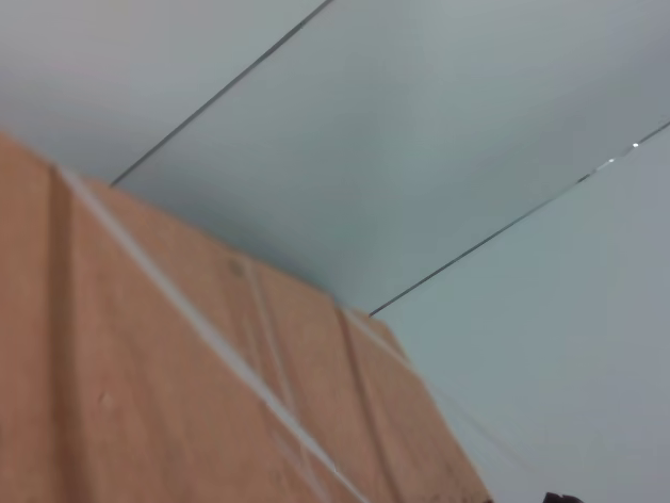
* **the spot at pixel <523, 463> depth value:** 702mm.
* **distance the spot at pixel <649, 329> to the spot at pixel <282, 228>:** 398mm.
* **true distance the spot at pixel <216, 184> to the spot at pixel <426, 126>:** 225mm.
